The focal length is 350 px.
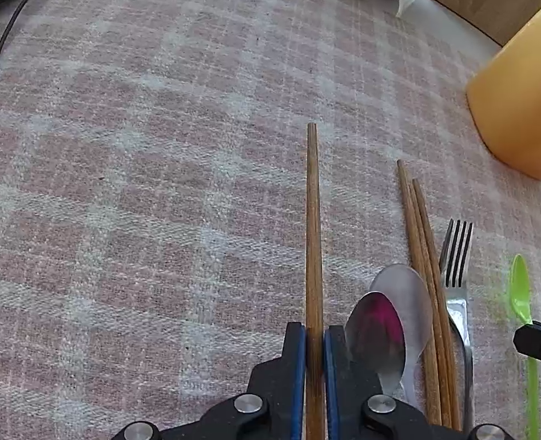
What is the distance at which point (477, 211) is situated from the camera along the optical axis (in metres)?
0.214

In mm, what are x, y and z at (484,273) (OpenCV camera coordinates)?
(137, 33, 195)

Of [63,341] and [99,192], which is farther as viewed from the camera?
[99,192]

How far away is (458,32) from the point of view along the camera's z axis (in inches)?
13.91

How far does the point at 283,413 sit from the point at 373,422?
2.1 centimetres

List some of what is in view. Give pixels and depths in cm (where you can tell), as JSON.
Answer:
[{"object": "metal fork", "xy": [456, 278], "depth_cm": 18.3}, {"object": "metal spoon", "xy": [376, 331], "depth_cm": 13.6}, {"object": "clear plastic spoon", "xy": [409, 297]}]

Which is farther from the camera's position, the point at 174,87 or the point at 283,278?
the point at 174,87

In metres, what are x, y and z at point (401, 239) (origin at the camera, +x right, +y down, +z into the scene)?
(0.071, 0.010, 0.182)

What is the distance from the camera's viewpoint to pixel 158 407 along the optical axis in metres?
0.114

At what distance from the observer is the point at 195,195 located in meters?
0.153

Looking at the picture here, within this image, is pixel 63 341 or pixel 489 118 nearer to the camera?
pixel 63 341

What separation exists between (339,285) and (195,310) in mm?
67

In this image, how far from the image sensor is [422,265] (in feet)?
0.567

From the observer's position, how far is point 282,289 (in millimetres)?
149

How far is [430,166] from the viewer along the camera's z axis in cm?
21.3

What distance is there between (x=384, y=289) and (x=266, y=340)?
6.4cm

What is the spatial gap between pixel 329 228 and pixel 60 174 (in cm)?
12.9

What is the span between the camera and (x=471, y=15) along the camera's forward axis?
37.9 centimetres
